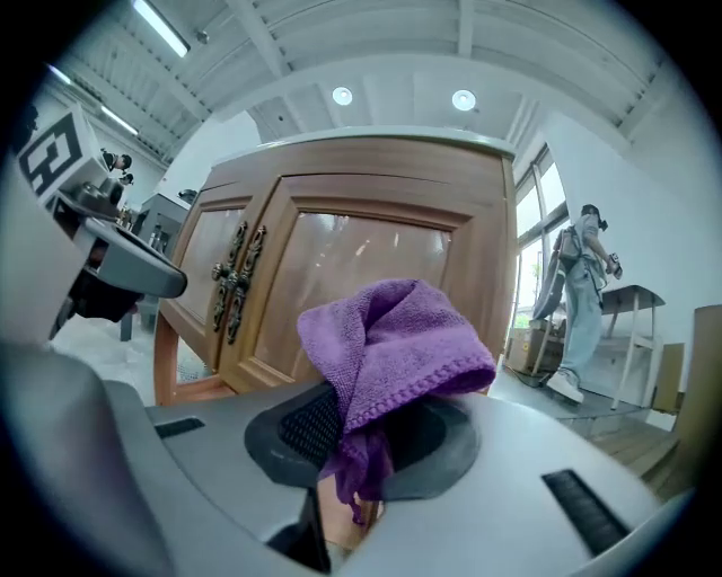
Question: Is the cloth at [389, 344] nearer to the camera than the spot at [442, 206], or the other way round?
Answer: the cloth at [389, 344]

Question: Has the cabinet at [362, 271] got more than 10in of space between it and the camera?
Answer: no

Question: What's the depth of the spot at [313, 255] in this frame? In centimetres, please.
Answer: about 17.0cm

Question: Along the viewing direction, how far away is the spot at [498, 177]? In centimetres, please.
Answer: about 13.5cm

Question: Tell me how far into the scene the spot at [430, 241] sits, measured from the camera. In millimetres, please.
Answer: about 145mm

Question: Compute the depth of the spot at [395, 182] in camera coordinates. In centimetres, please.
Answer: about 15.8cm

